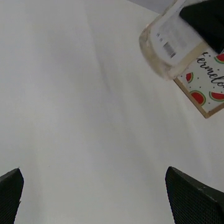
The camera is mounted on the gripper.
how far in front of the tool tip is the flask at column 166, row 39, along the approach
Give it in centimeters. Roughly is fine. 24 cm
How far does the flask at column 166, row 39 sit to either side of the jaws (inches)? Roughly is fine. 4 in to the right
